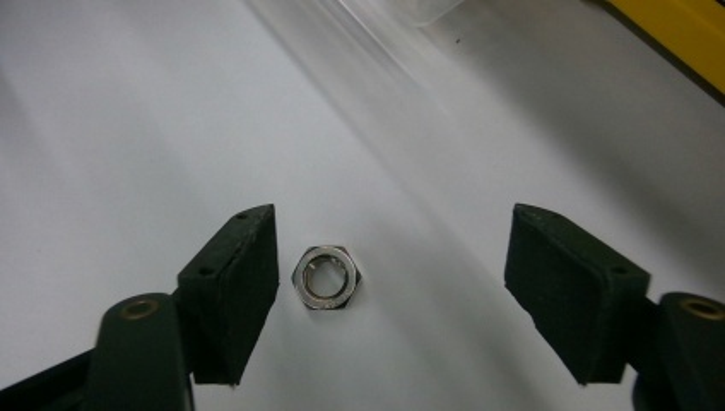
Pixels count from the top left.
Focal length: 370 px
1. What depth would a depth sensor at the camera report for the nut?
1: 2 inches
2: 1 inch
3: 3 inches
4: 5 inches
4
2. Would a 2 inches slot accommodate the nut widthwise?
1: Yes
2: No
1
